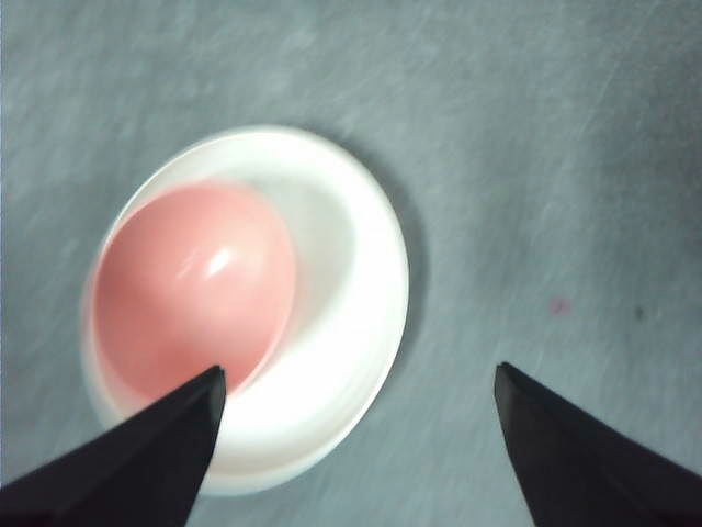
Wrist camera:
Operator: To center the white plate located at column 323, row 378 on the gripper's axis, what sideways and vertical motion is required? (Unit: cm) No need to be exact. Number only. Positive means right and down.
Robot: -2, 9
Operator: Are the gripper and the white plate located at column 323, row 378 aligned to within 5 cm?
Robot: No.
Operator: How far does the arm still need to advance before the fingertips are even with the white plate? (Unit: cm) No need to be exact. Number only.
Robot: 14
